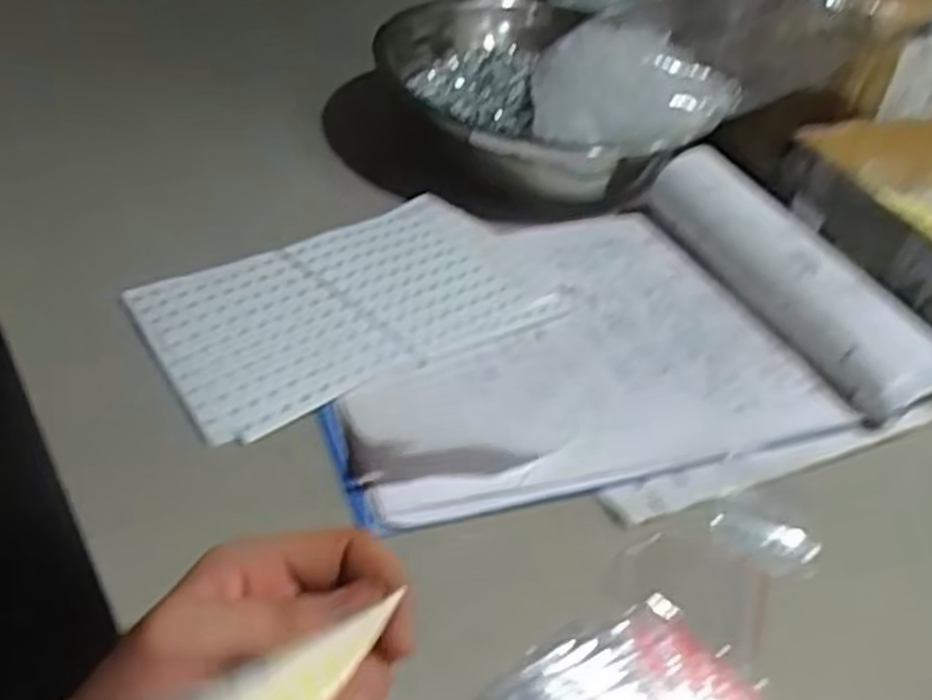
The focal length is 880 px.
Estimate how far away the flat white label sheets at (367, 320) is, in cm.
50.9
